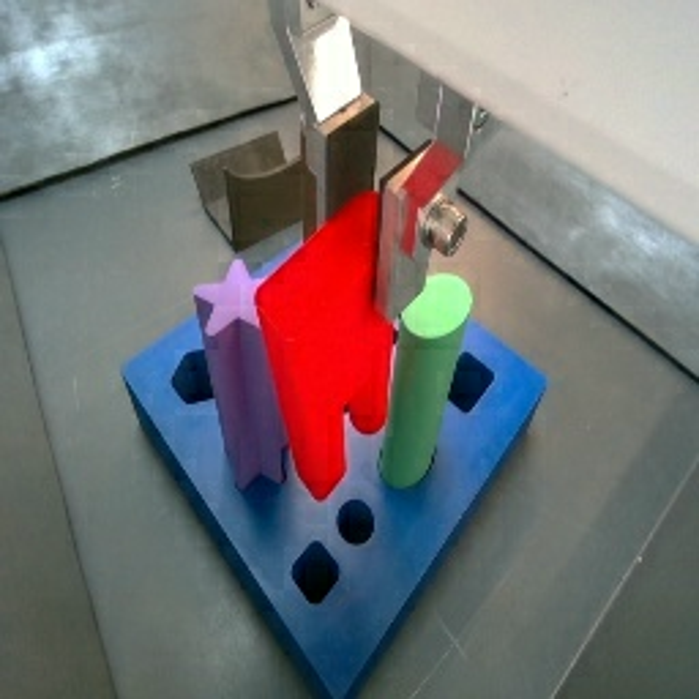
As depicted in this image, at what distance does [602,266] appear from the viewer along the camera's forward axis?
17.83 inches

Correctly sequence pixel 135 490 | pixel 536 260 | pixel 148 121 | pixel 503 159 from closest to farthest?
1. pixel 135 490
2. pixel 536 260
3. pixel 503 159
4. pixel 148 121

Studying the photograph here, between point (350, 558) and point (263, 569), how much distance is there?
0.049 metres

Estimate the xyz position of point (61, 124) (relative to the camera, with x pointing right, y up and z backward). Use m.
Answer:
(-0.353, 0.216, -0.533)

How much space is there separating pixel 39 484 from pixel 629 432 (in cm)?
46.1

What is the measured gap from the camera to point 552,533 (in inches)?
12.19

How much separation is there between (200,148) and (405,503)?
1.639 ft

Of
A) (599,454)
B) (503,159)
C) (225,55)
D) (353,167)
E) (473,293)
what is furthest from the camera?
(225,55)

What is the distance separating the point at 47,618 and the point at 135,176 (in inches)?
17.08

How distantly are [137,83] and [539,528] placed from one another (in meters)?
0.624

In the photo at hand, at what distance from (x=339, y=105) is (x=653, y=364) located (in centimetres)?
41.6

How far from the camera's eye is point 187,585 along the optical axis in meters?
0.280

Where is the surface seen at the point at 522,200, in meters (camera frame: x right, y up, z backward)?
(0.217, 0.136, -0.508)

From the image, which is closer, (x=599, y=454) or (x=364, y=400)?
(x=364, y=400)

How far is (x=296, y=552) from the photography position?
244 millimetres

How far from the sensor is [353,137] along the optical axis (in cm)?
12.9

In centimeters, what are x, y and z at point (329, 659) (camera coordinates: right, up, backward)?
(-0.6, -11.6, -21.4)

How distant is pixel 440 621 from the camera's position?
27.5 centimetres

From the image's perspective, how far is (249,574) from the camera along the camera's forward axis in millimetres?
244

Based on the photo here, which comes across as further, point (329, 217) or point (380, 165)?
point (380, 165)

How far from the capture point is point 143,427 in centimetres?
33.6

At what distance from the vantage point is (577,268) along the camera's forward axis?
0.465m

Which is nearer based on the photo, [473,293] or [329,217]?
[329,217]
